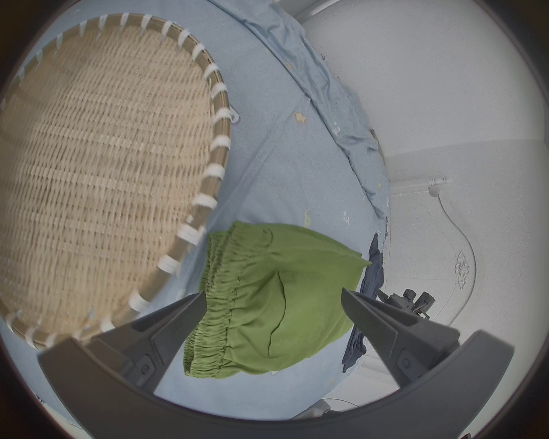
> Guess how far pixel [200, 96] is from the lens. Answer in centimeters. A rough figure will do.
10cm
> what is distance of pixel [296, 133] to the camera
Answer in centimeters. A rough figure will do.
28cm
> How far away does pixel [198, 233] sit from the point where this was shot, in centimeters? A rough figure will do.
8cm
